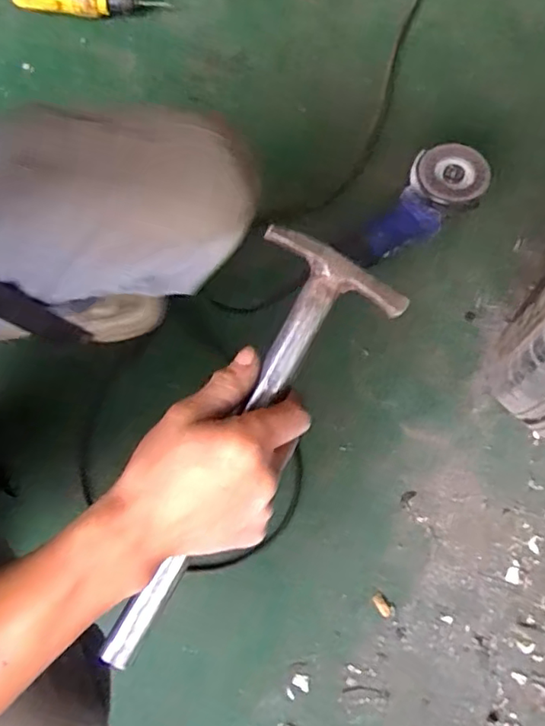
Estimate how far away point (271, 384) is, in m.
0.355
